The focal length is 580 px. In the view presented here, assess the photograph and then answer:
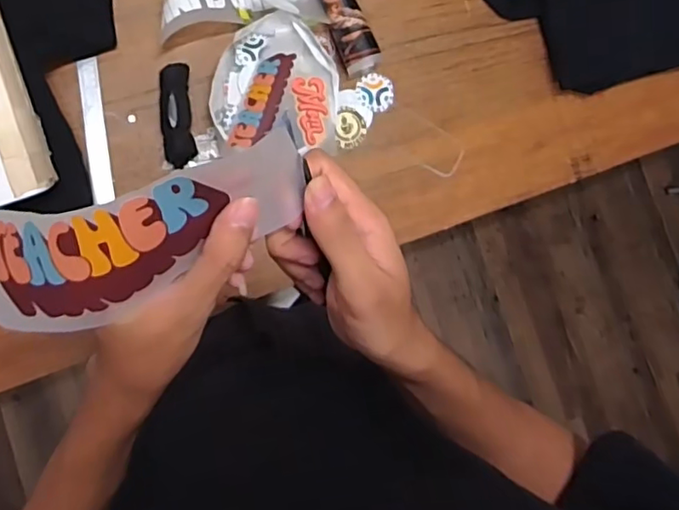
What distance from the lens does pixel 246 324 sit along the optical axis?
0.60 m

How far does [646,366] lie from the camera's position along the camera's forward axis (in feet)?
6.28

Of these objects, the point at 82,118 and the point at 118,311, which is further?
the point at 82,118

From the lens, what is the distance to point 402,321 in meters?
0.32

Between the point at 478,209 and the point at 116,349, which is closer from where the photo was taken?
the point at 116,349

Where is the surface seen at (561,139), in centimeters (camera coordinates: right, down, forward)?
(32.1, -17.6, 89.5)

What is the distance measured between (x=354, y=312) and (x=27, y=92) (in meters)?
0.47

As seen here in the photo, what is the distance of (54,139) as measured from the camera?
0.60 metres

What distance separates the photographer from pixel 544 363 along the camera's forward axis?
180.8 cm

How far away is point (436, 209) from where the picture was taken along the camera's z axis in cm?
85.4

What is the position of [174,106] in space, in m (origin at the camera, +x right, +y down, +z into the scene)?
(-0.210, -0.187, 0.694)

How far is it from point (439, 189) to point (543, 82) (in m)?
0.23

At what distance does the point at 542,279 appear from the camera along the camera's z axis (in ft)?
5.90

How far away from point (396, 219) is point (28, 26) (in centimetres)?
54.2

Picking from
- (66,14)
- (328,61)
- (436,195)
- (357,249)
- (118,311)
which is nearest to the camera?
(118,311)

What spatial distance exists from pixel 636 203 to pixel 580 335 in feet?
1.40

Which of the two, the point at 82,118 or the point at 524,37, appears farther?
the point at 524,37

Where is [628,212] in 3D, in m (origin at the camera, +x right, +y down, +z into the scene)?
(0.842, -0.143, 1.864)

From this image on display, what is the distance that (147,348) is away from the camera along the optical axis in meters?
0.28

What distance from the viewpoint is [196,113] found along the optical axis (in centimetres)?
73.6

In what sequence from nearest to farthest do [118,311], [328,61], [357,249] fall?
1. [118,311]
2. [357,249]
3. [328,61]

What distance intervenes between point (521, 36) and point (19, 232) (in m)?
0.81
